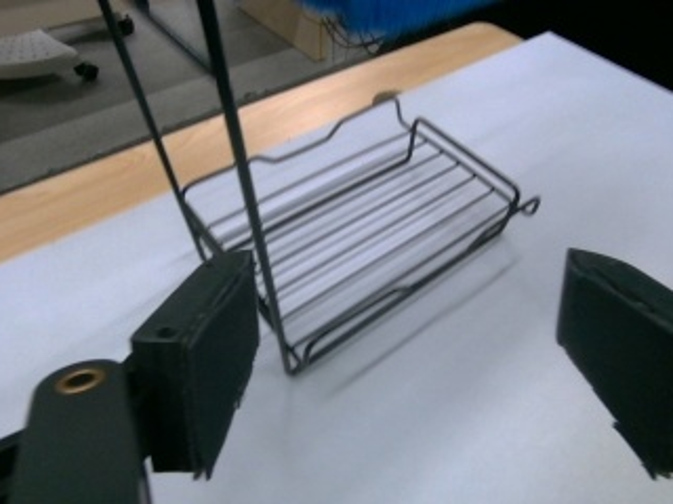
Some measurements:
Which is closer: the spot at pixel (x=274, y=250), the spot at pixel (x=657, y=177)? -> the spot at pixel (x=274, y=250)
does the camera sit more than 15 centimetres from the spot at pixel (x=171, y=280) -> yes
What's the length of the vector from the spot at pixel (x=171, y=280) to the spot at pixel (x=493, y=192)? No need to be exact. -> about 26 centimetres
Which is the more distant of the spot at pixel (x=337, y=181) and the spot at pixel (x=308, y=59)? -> the spot at pixel (x=308, y=59)
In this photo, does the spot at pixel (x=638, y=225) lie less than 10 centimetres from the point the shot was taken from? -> no
